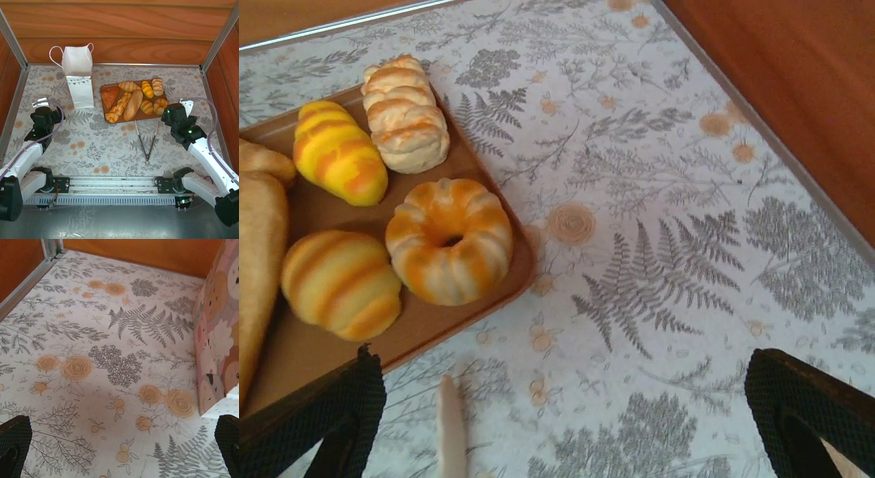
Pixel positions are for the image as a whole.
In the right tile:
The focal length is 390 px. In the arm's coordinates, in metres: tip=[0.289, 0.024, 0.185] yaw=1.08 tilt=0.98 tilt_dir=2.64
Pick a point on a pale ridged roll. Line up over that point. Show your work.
Pale ridged roll: pixel (405, 112)
Where the gripper would land: (565, 425)
Error right in the picture ≈ -0.126 m
Error up in the picture ≈ 0.227 m
Picture right, in the arm's axes = (cos(yaw), sin(yaw)) = (cos(1.08), sin(1.08)) = (0.471, 0.882)
Picture up, in the arm's axes = (-sin(yaw), cos(yaw)) = (-0.882, 0.471)
Move = error right * picture right + error up * picture up = -0.126 * (0.471, 0.882) + 0.227 * (-0.882, 0.471) = (-0.260, -0.004) m
Target = tip + move = (0.289, 0.024) + (-0.260, -0.004) = (0.029, 0.020) m
Distance to move = sqrt((-0.260)^2 + (-0.004)^2) = 0.260 m
Lined up before the move (within 0.02 m)? 0.260 >= 0.02, so no
